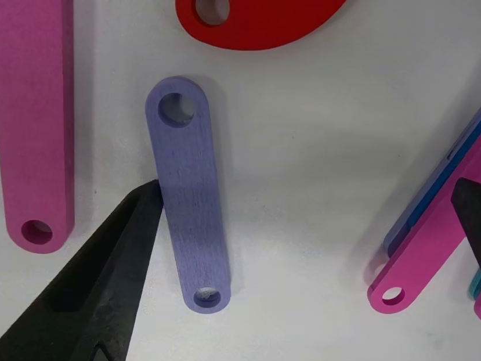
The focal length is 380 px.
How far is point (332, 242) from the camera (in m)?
0.145
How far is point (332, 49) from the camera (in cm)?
11.2
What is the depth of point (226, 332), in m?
0.159
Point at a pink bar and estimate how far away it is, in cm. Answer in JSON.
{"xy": [31, 125], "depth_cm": 10.3}
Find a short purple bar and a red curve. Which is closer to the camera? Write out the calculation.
Short purple bar: at (190, 192), depth ≈ 12.0 cm
Red curve: at (254, 20), depth ≈ 9.9 cm
Comparison: 9.9 < 12.0
Answer: red curve
